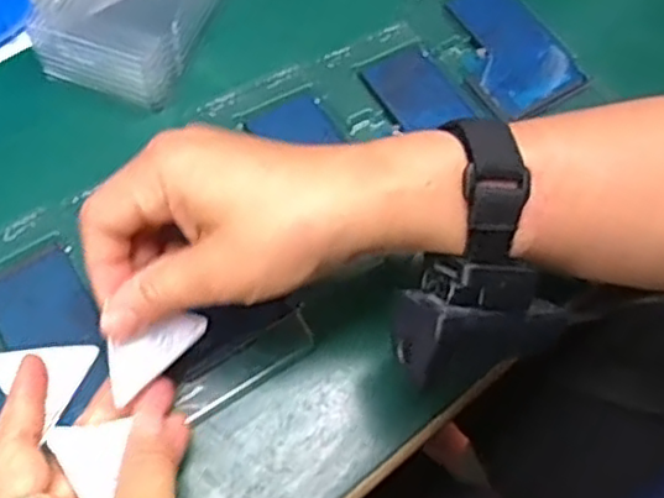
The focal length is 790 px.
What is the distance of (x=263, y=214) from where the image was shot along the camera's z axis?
0.291m

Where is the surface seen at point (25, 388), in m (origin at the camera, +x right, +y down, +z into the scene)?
(-0.118, 0.052, 0.315)

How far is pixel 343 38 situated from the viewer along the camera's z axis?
45.9cm

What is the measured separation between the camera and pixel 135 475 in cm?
29.1

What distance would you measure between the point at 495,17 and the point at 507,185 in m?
0.203

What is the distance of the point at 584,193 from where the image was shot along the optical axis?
31.8cm

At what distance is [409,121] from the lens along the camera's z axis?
437 mm

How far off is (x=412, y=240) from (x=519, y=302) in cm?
5.1

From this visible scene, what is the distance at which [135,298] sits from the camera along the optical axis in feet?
1.033

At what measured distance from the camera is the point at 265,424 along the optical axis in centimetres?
36.8

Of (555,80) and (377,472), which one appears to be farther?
(555,80)

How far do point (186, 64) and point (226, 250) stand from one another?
0.600 ft

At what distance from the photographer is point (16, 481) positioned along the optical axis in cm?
29.0

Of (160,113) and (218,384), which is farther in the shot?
(160,113)

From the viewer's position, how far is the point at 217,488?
356mm

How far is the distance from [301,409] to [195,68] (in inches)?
7.73

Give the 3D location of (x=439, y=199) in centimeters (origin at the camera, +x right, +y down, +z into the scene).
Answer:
(4.1, -2.0, 30.1)

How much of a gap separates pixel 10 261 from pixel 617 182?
0.277 metres

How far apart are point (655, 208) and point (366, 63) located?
7.45 inches

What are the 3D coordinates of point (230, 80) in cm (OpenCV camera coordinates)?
(-5.8, -9.6, 43.8)
